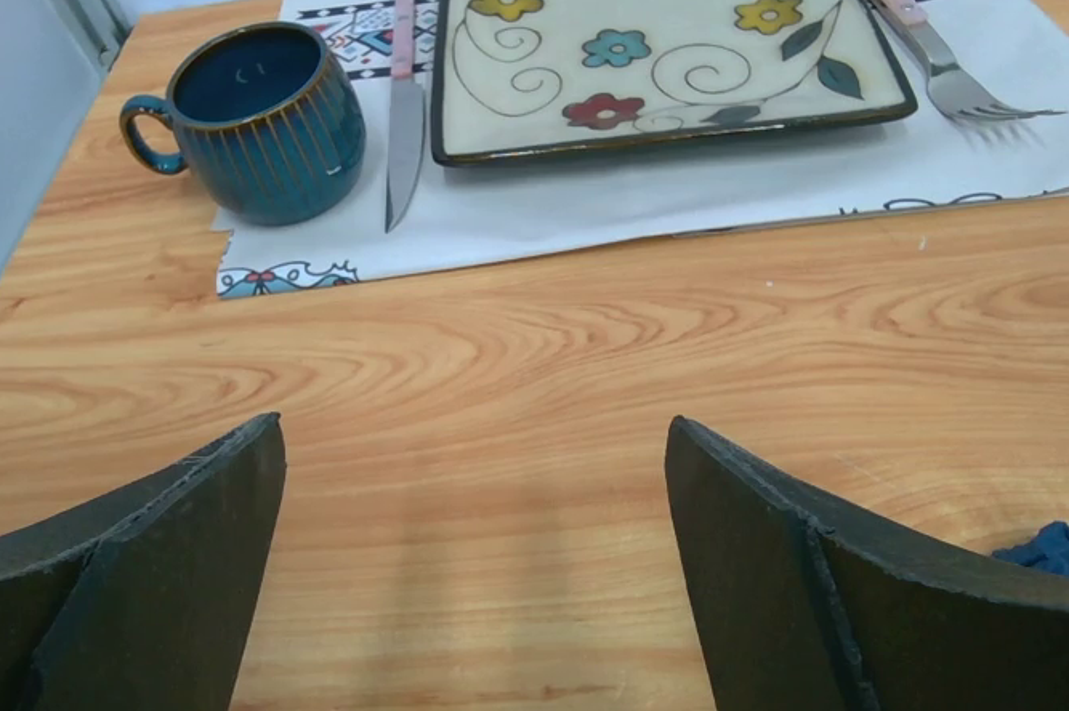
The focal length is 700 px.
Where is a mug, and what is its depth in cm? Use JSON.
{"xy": [274, 159], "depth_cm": 29.8}
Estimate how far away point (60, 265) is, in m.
0.344
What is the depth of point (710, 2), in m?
0.372
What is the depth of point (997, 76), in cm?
31.7
